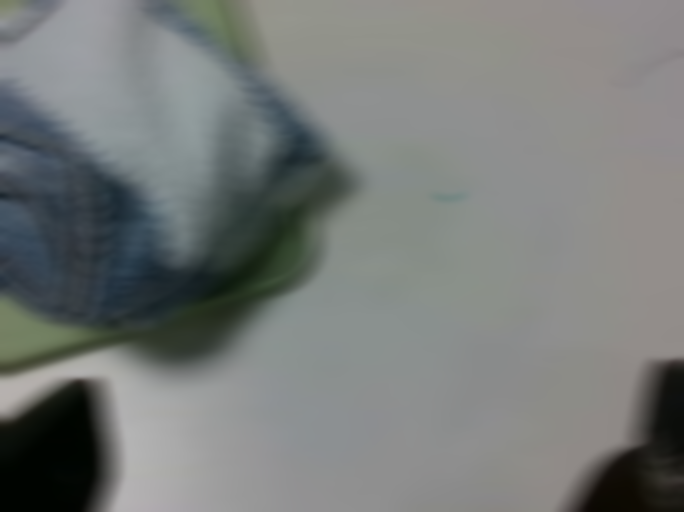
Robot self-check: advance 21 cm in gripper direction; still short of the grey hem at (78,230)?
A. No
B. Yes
A
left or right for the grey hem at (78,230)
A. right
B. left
B
